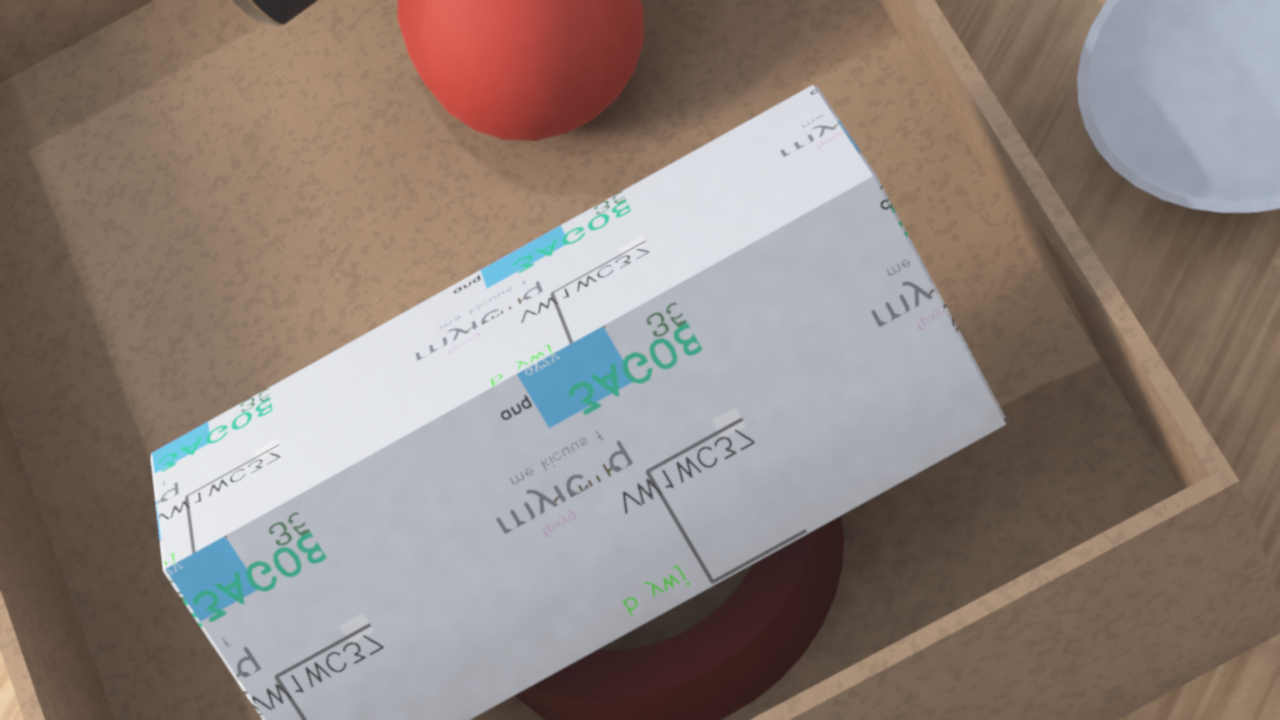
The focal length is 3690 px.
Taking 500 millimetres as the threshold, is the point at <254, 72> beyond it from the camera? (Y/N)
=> Y
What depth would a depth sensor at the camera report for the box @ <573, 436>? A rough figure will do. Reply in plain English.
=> It's roughly 911 millimetres from the lens.
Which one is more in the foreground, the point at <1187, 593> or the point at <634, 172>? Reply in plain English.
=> The point at <1187, 593>.
